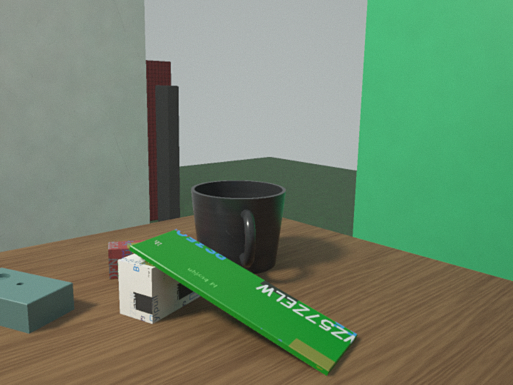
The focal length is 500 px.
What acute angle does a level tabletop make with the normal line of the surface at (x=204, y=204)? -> 5°.
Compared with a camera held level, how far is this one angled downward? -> 12°.
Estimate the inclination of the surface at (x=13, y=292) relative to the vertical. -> 90°.
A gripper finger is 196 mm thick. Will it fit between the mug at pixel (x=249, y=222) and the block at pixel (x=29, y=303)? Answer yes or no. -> No.
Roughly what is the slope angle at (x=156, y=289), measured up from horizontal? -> 90°.
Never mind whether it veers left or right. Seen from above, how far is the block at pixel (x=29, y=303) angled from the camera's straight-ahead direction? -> 67°.
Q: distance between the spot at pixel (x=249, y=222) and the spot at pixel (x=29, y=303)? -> 192 mm.
